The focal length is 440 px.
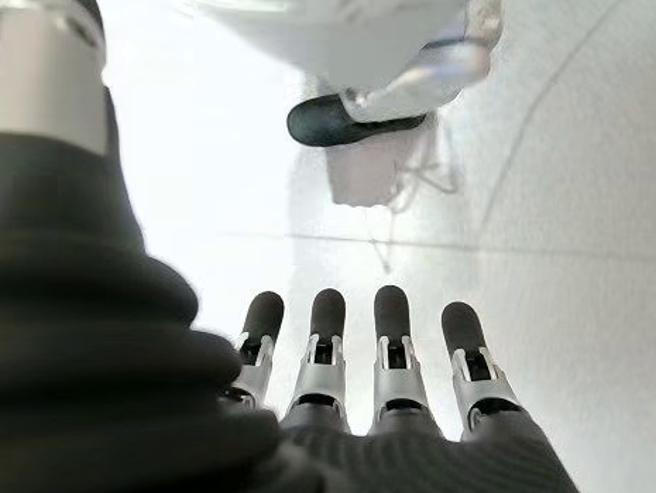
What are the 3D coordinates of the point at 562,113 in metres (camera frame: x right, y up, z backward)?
(0.332, 0.188, -0.614)

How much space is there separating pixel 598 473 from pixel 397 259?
0.408 metres

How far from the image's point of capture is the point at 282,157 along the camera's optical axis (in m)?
0.607

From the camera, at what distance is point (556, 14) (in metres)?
0.610

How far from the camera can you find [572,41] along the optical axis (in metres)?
0.605

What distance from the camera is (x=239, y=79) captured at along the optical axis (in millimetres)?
601

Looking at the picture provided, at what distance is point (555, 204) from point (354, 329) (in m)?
0.336

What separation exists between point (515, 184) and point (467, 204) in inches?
2.85

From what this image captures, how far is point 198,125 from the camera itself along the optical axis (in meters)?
0.612

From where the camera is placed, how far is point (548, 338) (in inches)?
25.37

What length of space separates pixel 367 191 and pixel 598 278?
34.6 centimetres

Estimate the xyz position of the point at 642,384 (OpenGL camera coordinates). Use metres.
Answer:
(0.438, -0.191, -0.630)

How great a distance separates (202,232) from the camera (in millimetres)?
625

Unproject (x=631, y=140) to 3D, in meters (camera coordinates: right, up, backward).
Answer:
(0.415, 0.145, -0.596)

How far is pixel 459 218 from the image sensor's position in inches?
25.89

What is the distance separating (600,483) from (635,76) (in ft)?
1.864

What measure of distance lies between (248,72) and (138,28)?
6.37 inches

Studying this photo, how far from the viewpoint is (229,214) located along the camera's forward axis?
2.033 feet
